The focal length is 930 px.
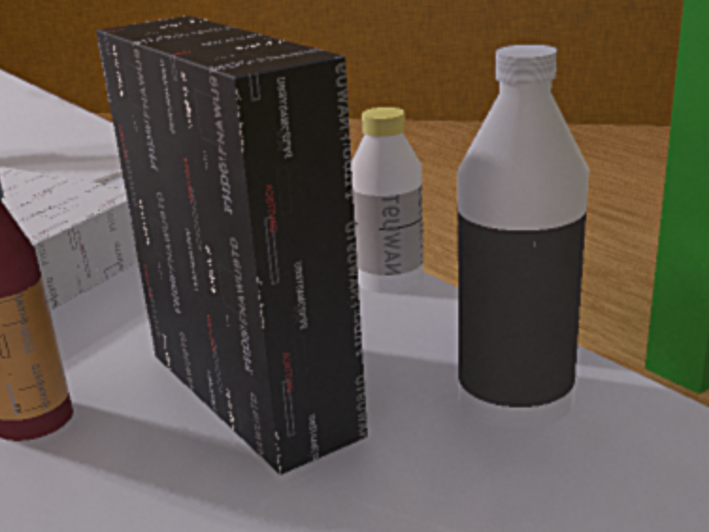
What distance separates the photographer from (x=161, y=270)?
572mm

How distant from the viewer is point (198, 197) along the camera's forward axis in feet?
1.60

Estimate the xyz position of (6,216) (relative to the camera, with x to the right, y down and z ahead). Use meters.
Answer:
(-0.191, -0.027, 0.516)

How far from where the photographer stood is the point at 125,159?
22.38 inches

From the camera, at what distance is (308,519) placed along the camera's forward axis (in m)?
0.47

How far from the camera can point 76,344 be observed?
0.66m

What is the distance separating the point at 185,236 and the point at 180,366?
0.365ft

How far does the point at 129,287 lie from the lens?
2.434ft

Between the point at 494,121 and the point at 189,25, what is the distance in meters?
0.19

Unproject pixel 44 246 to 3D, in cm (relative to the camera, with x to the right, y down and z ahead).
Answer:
(-23.0, -1.4, 69.6)

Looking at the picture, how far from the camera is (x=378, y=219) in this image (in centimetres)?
68.3

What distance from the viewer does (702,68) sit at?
1556 mm
